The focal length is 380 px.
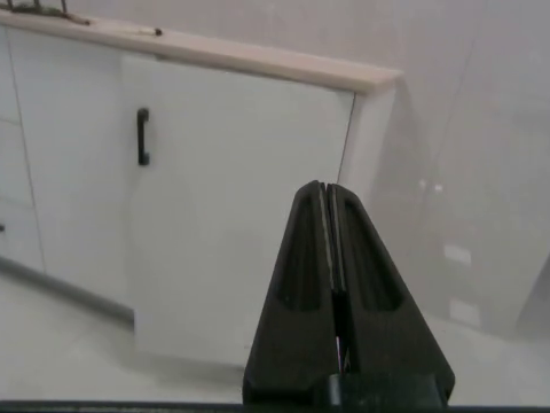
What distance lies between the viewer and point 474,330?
4.307 ft

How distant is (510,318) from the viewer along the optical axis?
125.3 cm

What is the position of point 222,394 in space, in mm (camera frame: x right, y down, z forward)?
(-127, 464, 934)

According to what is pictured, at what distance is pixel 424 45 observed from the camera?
3.493 ft

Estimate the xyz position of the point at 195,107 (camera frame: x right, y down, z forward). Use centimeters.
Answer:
(-15.4, -19.3, 74.7)

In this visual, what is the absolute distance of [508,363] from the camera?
1184 mm

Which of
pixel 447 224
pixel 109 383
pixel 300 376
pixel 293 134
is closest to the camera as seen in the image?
pixel 300 376

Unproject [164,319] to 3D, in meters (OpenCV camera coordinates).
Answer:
(-0.279, 0.288, 0.972)

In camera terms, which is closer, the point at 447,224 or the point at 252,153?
the point at 252,153

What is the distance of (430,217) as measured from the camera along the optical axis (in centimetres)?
123.8

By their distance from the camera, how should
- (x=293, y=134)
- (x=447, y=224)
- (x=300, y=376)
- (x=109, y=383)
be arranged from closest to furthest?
(x=300, y=376), (x=293, y=134), (x=109, y=383), (x=447, y=224)

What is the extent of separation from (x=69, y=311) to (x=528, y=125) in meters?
1.440

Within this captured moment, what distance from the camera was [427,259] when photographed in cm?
129.3

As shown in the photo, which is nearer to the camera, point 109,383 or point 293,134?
point 293,134

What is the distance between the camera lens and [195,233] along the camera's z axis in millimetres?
848

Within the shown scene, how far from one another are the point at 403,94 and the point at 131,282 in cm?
93.6

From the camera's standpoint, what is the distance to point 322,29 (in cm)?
115.4

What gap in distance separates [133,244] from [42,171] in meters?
0.301

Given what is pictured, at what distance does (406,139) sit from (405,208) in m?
0.237

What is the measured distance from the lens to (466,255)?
1234 millimetres

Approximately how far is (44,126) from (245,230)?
55.2cm

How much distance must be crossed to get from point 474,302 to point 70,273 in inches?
51.10

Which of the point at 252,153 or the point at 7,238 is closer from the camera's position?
the point at 252,153
